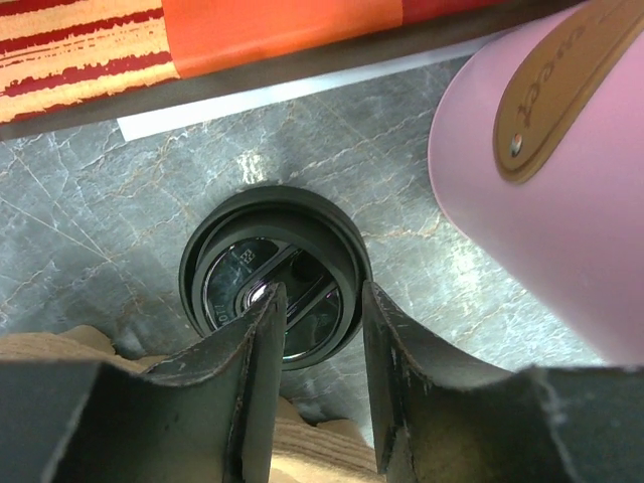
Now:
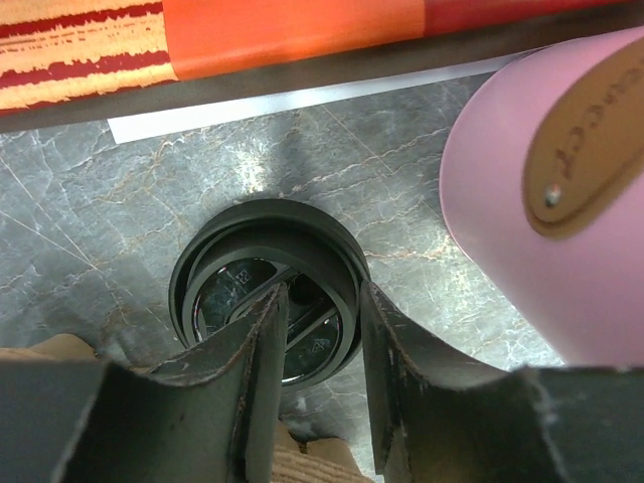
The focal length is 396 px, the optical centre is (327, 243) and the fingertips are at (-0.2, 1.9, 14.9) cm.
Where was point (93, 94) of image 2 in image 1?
[103, 95]
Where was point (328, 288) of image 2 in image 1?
[328, 263]
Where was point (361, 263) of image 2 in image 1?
[359, 242]
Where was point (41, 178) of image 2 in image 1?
[58, 177]
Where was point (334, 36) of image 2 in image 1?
[321, 29]
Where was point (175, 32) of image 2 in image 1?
[176, 34]
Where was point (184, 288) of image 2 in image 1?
[193, 273]
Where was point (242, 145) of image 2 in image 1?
[241, 136]
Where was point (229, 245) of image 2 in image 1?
[233, 226]
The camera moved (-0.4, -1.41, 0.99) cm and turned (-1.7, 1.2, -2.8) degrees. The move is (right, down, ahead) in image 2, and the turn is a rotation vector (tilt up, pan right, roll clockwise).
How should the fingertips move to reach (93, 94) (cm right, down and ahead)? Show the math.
Same point in image 1: (103, 95)
Lens distortion: small
Without the rotation = (103, 95) rotated by (1.7, -1.2, 2.8) degrees = (97, 68)
Disparity in y = 68 - 94 = -26 px
Pixels from centre = 68 - 243 = -175 px
Depth = (focal length · move down - pixels from centre · move ahead) / disparity = (396 · (-1.41) - (-175) · 0.99) / (-26) = (-558.36 - (-173.25)) / (-26) = -385.11 / (-26) = 14.8 cm
Right of the camera ≈ -8.9 cm
Down from the camera ≈ -5.7 cm
From the fingertips = (right, down, depth) - fingertips = (-8.9, -5.7, 14.8) - (-0.2, 1.9, 14.9) = (-8.7, -7.6, -0.1) cm
Between the fingers? no
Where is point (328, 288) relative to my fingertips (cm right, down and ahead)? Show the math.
Same point in image 1: (328, 263)
Lens distortion: small
Without the rotation = (328, 263) rotated by (1.7, -1.2, 2.8) degrees = (319, 251)
Disparity in y = 251 - 288 = -37 px
Pixels from centre = 251 - 243 = 8 px
Depth = (focal length · move down - pixels from centre · move ahead) / disparity = (396 · (-1.41) - 8 · 0.99) / (-37) = (-558.36 - 7.92) / (-37) = -566.28 / (-37) = 15.3 cm
Right of the camera = (x - centre x) · depth / focal length = (328 - 327) · 15.3 / 396 = 0.0 cm
Down from the camera = (y - centre y) · depth / focal length = (288 - 243) · 15.3 / 396 = 1.7 cm
From the fingertips = (right, down, depth) - fingertips = (0.0, 1.7, 15.3) - (-0.2, 1.9, 14.9) = (0.2, -0.2, 0.4) cm
Between the fingers? yes
